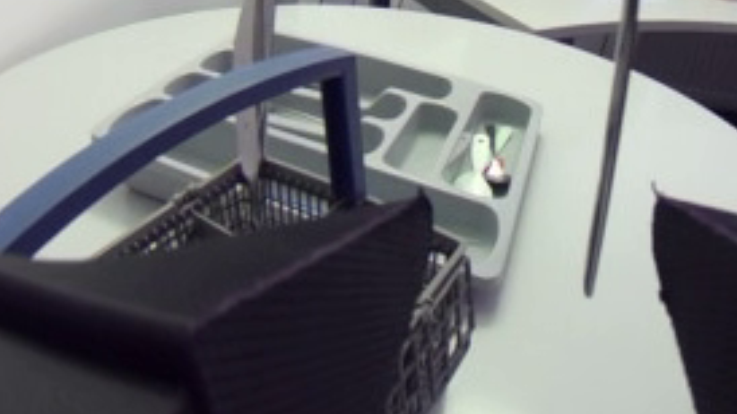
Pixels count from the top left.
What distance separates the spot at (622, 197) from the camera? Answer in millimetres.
538 millimetres.
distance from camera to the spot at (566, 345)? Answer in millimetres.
402 millimetres.
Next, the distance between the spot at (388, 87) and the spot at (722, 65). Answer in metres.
1.837 metres.
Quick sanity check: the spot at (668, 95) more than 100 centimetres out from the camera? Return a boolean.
False
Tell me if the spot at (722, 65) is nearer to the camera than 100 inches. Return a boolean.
True
